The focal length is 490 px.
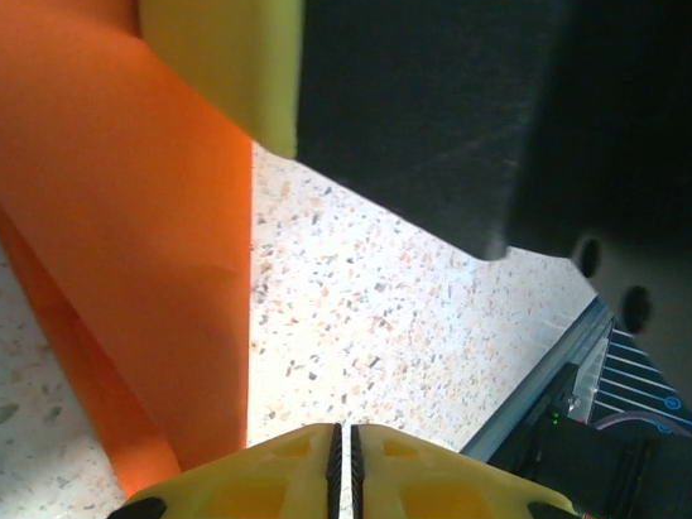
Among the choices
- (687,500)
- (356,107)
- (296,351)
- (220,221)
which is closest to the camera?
(356,107)

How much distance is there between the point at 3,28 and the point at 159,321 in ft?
0.184

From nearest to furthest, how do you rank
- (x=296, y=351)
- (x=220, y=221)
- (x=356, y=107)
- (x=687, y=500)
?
(x=356, y=107), (x=220, y=221), (x=296, y=351), (x=687, y=500)

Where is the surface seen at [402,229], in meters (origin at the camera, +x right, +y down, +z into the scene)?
(0.019, -0.010, 0.167)

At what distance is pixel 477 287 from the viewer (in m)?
0.235

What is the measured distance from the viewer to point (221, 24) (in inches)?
2.57

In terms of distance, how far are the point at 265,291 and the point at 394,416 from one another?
0.101 meters

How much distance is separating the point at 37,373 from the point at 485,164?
0.263ft

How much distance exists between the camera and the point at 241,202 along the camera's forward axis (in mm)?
108

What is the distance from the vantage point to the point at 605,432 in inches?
14.28

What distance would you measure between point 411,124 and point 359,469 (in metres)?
0.051

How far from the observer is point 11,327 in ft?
0.256

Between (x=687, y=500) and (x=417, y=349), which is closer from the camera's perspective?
(x=417, y=349)

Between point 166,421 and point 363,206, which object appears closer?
point 166,421

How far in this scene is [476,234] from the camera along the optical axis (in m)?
0.069

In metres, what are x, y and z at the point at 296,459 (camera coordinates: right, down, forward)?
(-0.008, 0.030, 0.074)

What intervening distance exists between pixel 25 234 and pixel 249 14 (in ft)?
0.160

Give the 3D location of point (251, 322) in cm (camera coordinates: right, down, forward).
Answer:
(-2.3, 1.6, 12.1)

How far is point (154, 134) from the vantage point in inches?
3.52

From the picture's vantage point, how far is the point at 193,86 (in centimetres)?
7.5

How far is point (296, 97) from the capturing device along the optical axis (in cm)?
6.4

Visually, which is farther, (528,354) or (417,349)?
(528,354)

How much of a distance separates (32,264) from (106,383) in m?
0.028
